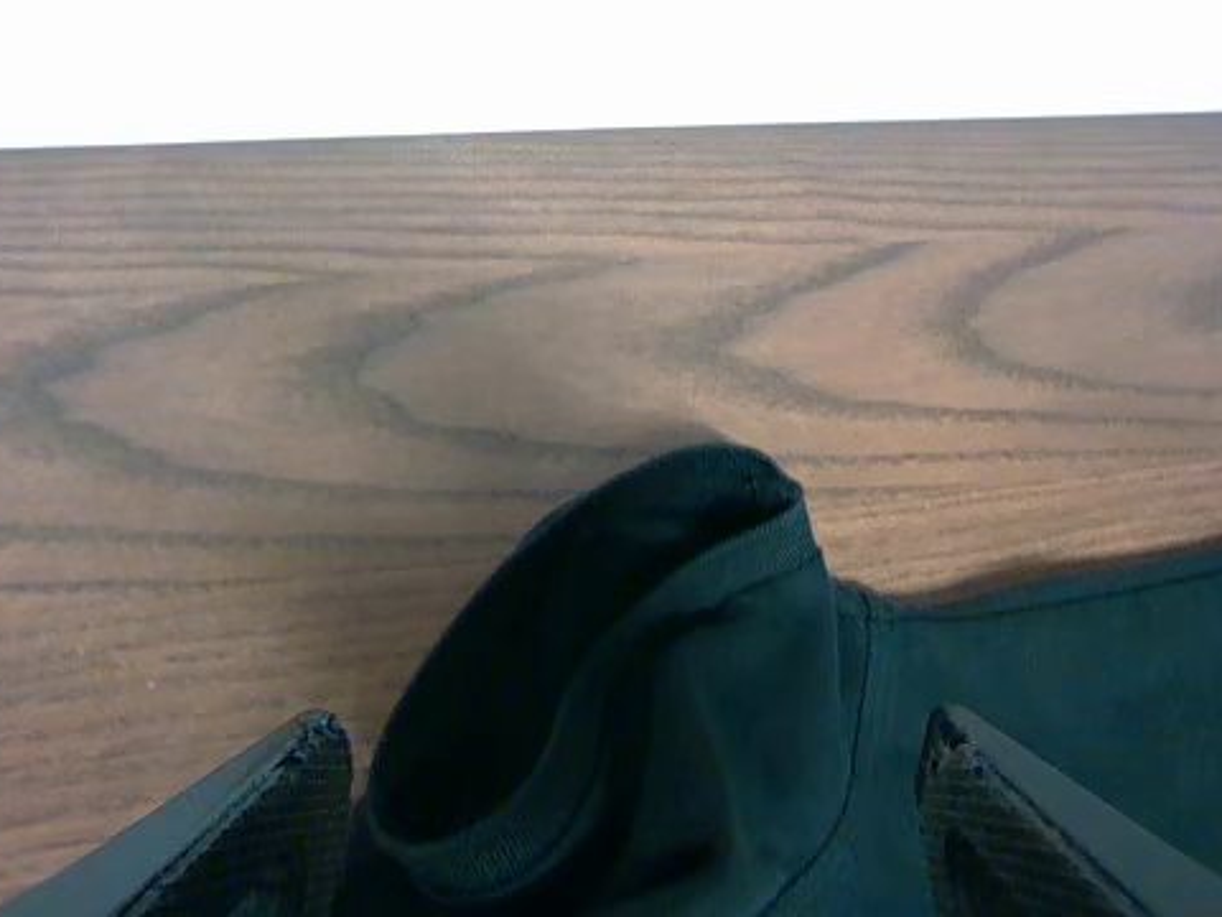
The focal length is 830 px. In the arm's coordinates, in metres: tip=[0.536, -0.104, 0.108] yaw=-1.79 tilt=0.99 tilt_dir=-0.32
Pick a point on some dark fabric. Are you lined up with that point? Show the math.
Dark fabric: at (650, 752)
Going straight down, the gripper lands at: (552, 833)
Gap right in the picture ≈ 0.022 m
Gap up in the picture ≈ 0.018 m
Picture right, in the arm's axes = (cos(yaw), sin(yaw)) = (cos(-1.79), sin(-1.79)) = (-0.217, -0.976)
Picture up, in the arm's axes = (-sin(yaw), cos(yaw)) = (0.976, -0.217)
Move = gap right × picture right + gap up × picture up = 0.022 × (-0.217, -0.976) + 0.018 × (0.976, -0.217) = (0.013, -0.025) m
Target = tip + move = (0.536, -0.104) + (0.013, -0.025) = (0.549, -0.129) m
Distance to move = √(0.013² + (-0.025)²) = 0.028 m
Lined up (within 0.02 m)? 0.028 ≥ 0.02, so no
